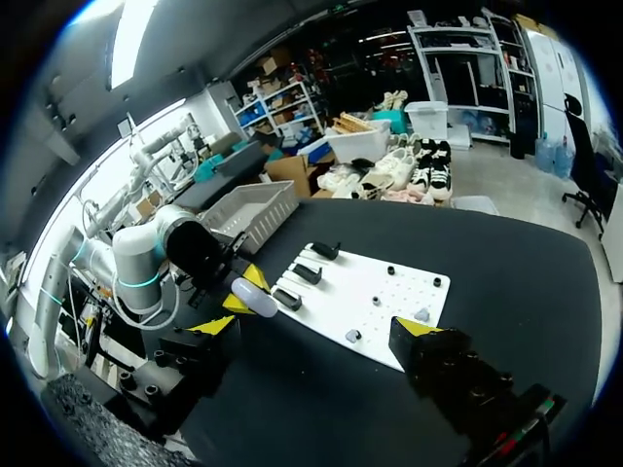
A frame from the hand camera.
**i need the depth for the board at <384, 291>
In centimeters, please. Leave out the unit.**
30

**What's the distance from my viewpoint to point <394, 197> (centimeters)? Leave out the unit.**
78

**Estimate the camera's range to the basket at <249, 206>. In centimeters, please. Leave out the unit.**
77

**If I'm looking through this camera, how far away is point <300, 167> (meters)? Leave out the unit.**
1.60

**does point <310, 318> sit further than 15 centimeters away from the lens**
Yep.

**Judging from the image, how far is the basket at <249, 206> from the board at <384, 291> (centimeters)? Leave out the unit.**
64

